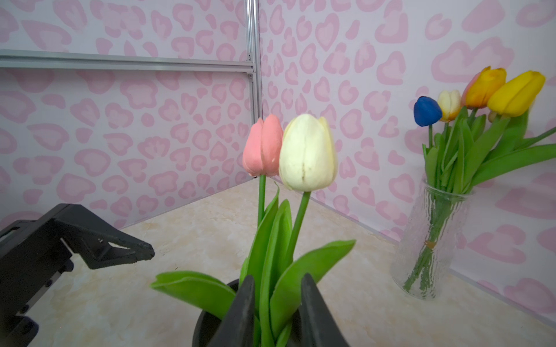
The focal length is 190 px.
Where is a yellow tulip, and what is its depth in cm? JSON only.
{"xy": [448, 98], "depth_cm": 29.8}
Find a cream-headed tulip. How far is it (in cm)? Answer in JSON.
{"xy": [307, 153], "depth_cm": 10.9}
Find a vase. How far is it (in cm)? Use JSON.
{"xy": [425, 251], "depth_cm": 33.2}
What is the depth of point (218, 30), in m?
0.629
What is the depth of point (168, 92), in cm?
59.0
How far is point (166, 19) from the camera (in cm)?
53.6
